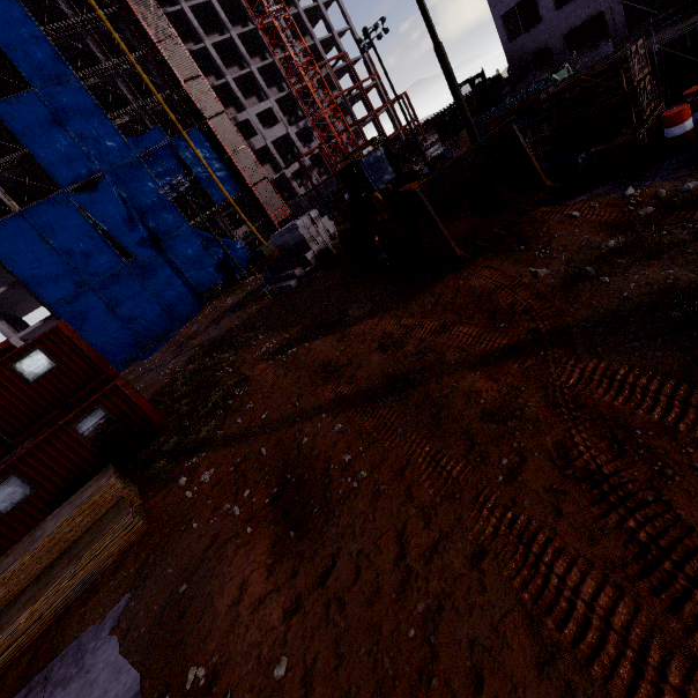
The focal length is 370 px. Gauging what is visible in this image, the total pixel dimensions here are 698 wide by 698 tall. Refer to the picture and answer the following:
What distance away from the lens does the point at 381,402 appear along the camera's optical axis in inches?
302

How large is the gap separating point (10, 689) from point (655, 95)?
826 inches

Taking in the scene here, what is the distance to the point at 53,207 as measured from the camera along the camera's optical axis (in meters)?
34.8

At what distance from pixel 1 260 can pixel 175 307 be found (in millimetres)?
14486

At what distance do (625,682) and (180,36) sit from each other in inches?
2525

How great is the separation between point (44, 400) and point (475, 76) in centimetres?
4153

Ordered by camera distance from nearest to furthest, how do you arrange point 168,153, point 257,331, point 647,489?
point 647,489, point 257,331, point 168,153

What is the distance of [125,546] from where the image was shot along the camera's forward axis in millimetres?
8246

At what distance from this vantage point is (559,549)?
12.7ft

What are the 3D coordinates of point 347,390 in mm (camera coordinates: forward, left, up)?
(8933, 42, -994)

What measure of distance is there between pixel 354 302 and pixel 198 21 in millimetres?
54919

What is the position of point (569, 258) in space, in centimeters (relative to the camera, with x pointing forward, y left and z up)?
(830, -495, 204)

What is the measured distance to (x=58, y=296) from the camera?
115 feet

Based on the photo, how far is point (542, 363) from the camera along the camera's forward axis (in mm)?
6139

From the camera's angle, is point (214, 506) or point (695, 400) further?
point (214, 506)

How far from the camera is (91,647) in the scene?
6458 mm

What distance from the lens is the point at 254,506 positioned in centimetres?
746

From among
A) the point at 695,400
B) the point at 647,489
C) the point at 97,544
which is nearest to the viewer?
the point at 647,489

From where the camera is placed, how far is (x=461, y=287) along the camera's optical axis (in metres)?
9.67

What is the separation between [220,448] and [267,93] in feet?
174

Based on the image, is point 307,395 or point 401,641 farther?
point 307,395

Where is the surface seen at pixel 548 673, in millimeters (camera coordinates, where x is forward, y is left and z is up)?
(3182, -1714, -2788)

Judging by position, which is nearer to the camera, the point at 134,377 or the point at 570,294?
the point at 570,294
